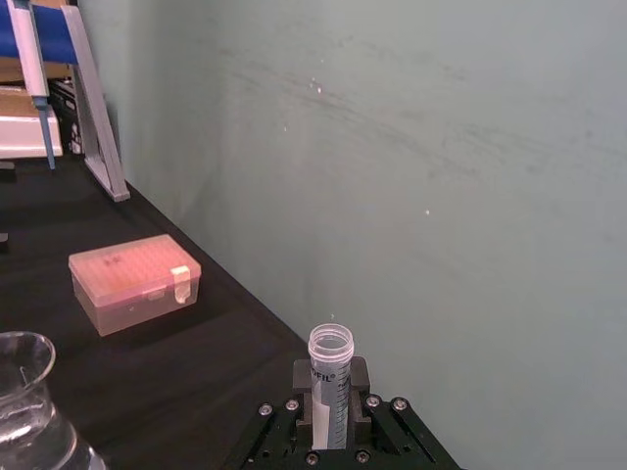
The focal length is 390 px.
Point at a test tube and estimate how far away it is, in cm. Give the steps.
Pixel: (325, 418)
Edge pixels: (312, 386), (349, 386)
Apparent size = 349 − 312 = 37 px
True size ≈ 1.4 cm
Distance from the camera = focal length × true size / apparent size = 390 × 1.4 / 37 = 14.8 cm
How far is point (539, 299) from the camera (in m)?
0.592
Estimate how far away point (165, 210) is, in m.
1.386
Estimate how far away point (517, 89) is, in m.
0.541
